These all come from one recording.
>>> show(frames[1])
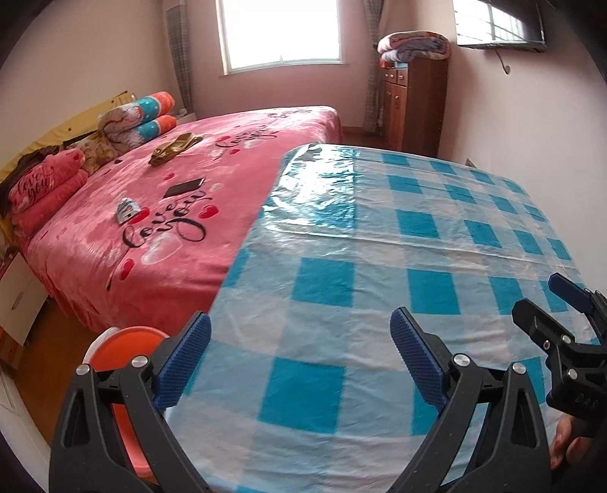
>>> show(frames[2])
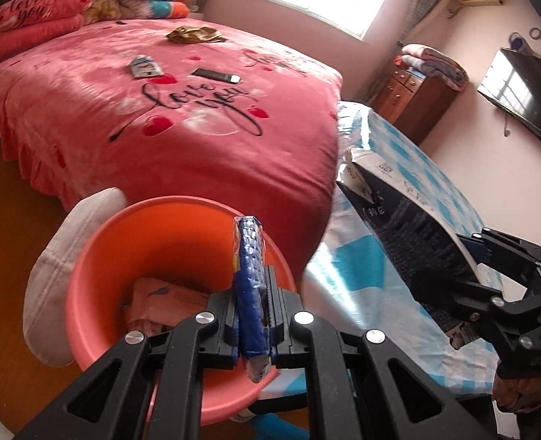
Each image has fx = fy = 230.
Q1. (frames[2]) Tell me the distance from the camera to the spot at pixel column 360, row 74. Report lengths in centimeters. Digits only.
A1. 217.0

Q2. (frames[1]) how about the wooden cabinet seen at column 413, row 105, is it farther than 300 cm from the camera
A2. no

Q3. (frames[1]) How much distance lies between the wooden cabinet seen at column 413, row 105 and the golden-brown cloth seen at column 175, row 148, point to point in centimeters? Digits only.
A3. 154.2

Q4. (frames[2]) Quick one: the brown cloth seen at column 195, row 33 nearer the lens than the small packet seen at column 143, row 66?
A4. no

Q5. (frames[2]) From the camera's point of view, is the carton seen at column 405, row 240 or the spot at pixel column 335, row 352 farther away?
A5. carton seen at column 405, row 240

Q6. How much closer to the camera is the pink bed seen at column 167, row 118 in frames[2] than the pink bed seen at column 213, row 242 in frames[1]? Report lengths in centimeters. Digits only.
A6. 9.2

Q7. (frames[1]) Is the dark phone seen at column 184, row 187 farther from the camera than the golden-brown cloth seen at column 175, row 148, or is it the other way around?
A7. golden-brown cloth

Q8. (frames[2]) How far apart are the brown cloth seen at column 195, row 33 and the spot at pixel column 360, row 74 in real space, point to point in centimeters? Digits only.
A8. 215.9

